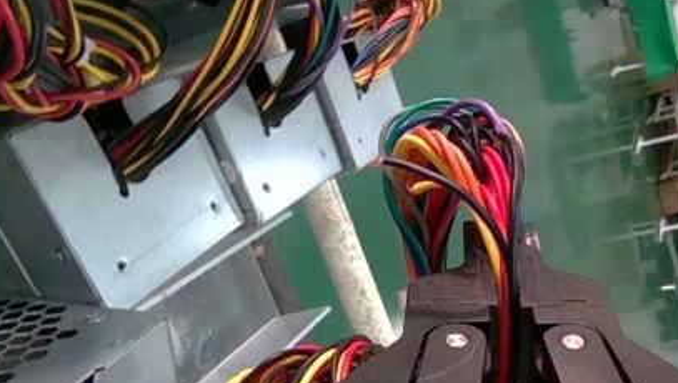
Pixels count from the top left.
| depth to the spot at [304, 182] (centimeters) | 34.1 |
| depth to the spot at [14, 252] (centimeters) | 25.1 |
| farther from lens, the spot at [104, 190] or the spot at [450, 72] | spot at [450, 72] |
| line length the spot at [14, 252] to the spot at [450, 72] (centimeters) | 305.4 |
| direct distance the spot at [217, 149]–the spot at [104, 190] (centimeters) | 5.9 |
